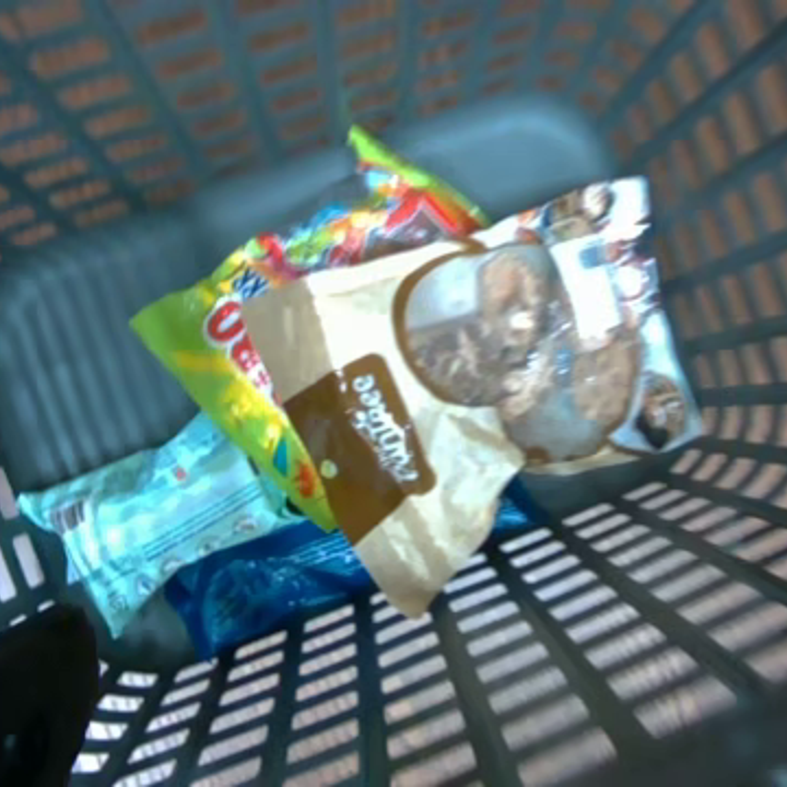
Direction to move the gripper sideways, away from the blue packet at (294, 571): right.
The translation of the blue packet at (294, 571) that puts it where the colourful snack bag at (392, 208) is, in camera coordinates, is 47 millimeters right, 185 millimeters up and 18 millimeters forward.
